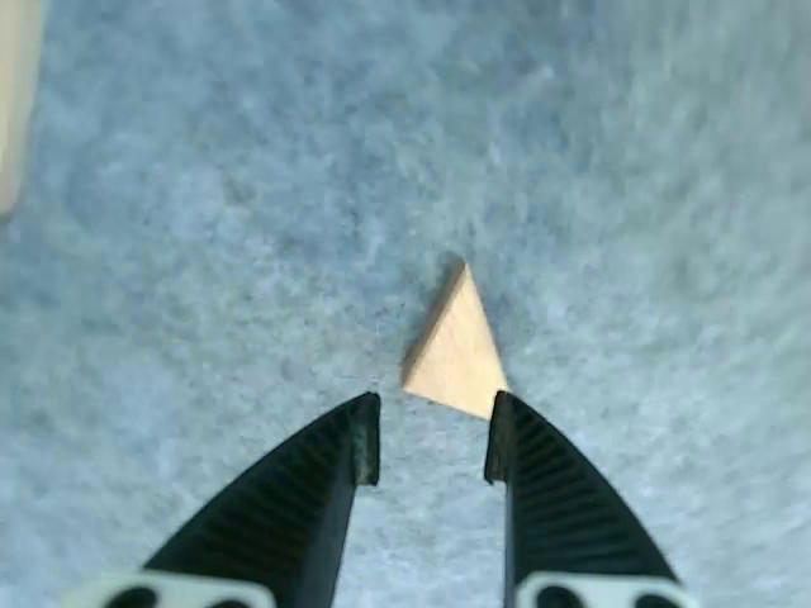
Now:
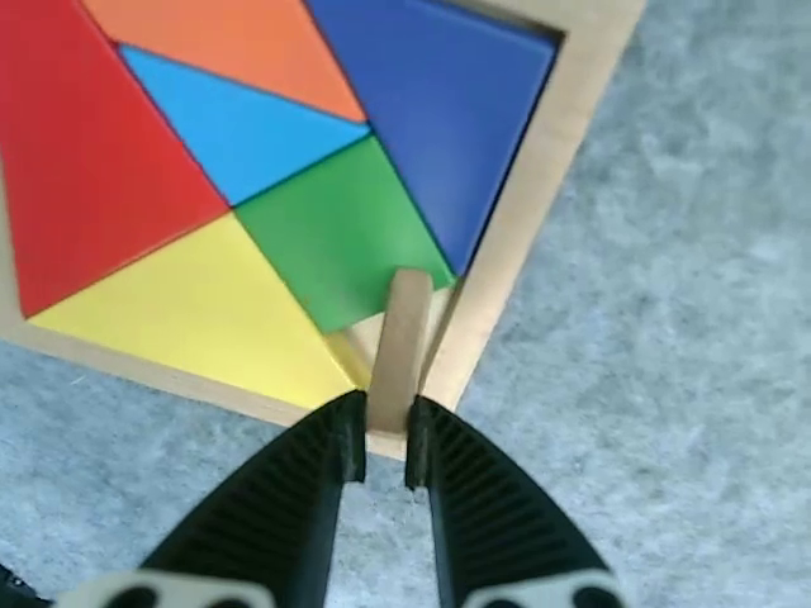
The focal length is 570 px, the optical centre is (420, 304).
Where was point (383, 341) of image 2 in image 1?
out of view
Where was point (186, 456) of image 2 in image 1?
out of view
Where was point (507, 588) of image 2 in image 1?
on the gripper
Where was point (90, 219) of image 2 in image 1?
out of view
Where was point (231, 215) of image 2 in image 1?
out of view
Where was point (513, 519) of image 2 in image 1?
on the gripper
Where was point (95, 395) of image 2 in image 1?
out of view
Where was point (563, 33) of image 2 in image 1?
out of view
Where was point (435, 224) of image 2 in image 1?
out of view
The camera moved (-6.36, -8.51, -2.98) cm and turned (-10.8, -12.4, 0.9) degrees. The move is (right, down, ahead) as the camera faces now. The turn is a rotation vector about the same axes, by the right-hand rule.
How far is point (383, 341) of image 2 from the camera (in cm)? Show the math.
Same point in image 1: out of view, so can't triangulate
Estimated depth ~ 12.1 cm
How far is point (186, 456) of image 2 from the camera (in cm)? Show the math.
Same point in image 1: out of view, so can't triangulate
Estimated depth ~ 18.0 cm
